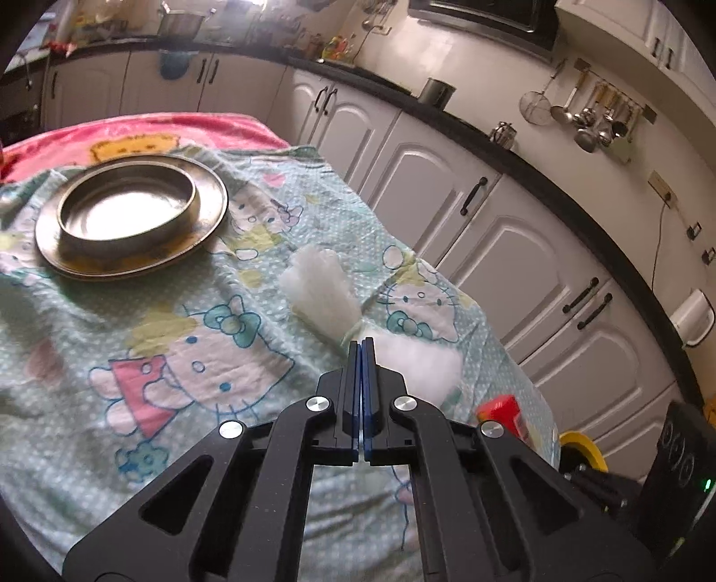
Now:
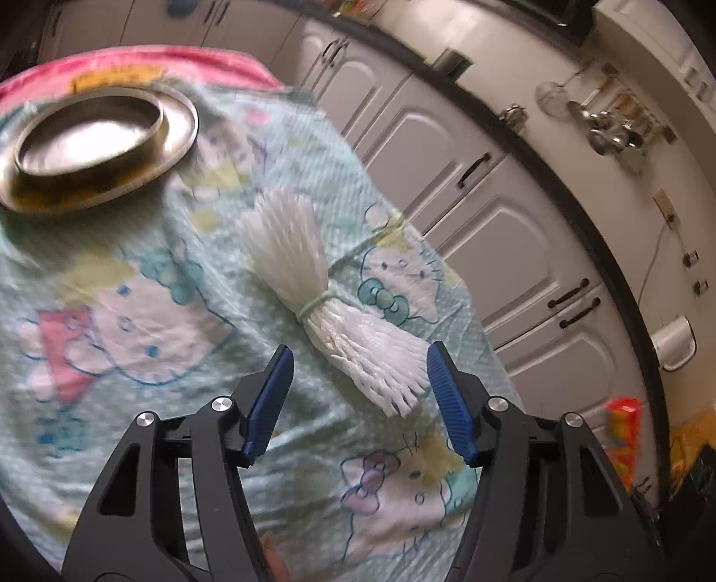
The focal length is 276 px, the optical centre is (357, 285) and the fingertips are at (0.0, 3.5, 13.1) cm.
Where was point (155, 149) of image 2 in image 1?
[193, 218]
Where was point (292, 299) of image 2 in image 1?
[334, 335]
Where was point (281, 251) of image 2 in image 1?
[319, 297]
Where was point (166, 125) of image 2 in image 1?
[198, 195]
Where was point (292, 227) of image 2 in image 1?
[325, 276]
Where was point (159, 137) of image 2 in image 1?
[195, 206]
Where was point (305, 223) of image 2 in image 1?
[335, 272]
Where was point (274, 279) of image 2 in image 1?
[317, 320]
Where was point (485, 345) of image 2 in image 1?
[504, 355]
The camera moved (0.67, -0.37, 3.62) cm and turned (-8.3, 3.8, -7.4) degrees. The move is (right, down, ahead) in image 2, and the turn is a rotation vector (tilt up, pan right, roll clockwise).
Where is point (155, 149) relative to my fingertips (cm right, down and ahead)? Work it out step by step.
Match in image 1: (193, 218)
Lens distortion: too large to triangulate
Depth by eye ≈ 14.0 cm
Right of the camera ≈ -14.5 cm
Down from the camera ≈ -9.7 cm
Offset = (right, down, depth) - fingertips = (-14.5, -9.7, 14.0) - (0.0, 3.5, 13.1) = (-14.5, -13.2, 0.9) cm
Between the fingers? no
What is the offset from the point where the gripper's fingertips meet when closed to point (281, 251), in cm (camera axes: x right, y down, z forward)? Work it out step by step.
Match in image 1: (319, 297)
Lens distortion: too large to triangulate
Depth by eye ≈ 14.9 cm
Right of the camera = (x - centre x) * depth / focal length = (281 - 357) * 14.9 / 276 = -4.1 cm
Down from the camera = (y - centre y) * depth / focal length = (251 - 285) * 14.9 / 276 = -1.8 cm
Offset = (right, down, depth) - fingertips = (-4.1, -1.8, 14.9) - (0.0, 3.5, 13.1) = (-4.1, -5.3, 1.8) cm
Between the fingers? no
